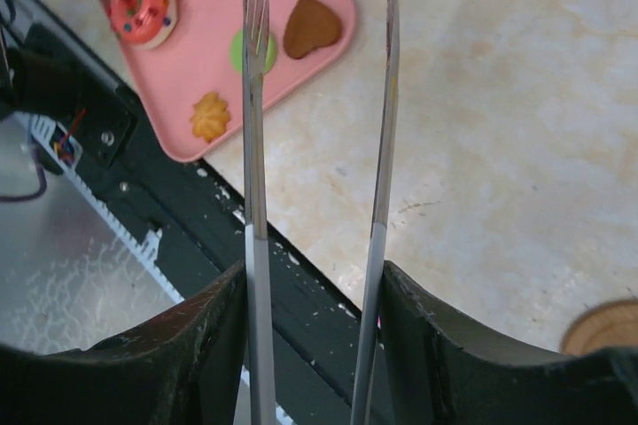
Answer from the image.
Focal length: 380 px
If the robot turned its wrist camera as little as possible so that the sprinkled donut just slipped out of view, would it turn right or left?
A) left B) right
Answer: B
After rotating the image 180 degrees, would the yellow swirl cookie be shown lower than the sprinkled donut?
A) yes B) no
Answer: B
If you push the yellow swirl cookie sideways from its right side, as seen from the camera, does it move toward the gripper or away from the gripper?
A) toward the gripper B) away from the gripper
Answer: B
